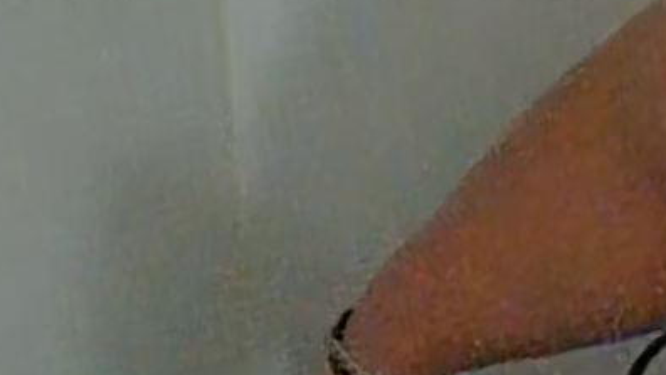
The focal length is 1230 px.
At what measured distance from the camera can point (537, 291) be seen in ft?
1.593

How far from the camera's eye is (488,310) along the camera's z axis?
1.623ft

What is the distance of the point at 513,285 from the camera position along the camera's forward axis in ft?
1.605

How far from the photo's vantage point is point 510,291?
490 millimetres

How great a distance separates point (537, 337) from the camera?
19.28 inches

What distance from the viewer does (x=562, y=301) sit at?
48.4cm
